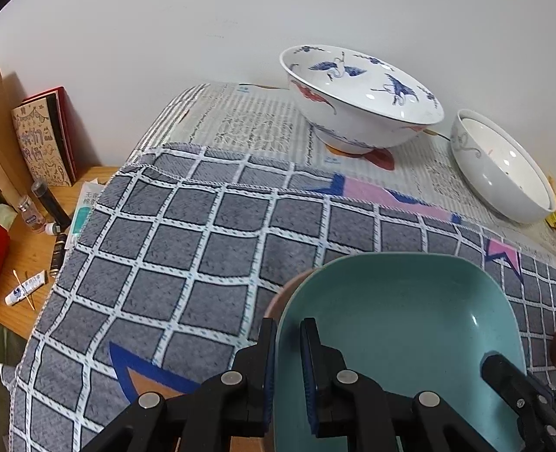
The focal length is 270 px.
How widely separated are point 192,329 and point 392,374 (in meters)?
0.113

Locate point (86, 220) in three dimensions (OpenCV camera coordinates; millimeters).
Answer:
(-159, -10, 180)

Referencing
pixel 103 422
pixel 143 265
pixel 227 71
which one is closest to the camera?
pixel 103 422

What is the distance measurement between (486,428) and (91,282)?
271mm

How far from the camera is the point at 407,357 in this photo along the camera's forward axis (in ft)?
0.384

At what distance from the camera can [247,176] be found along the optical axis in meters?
0.229

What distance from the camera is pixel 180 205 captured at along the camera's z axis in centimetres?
20.2

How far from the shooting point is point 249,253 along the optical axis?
17.7cm

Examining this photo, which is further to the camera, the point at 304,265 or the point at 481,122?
the point at 481,122

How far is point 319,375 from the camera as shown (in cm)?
7.3

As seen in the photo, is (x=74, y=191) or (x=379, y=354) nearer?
(x=379, y=354)

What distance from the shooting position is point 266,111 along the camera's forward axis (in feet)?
1.007

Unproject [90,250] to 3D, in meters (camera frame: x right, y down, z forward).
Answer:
(-0.143, 0.014, 0.167)

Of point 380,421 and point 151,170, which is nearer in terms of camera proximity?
point 380,421

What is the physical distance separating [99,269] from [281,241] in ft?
0.441

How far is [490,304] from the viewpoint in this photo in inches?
4.58

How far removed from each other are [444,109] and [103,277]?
0.475 metres

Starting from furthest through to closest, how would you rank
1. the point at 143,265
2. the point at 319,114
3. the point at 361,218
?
the point at 319,114 → the point at 361,218 → the point at 143,265

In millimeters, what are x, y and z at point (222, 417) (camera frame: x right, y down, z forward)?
(-16, 50, 57)

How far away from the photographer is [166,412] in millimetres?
59

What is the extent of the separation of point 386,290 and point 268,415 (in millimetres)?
97

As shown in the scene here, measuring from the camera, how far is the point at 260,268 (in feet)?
0.552

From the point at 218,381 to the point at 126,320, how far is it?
0.101 meters
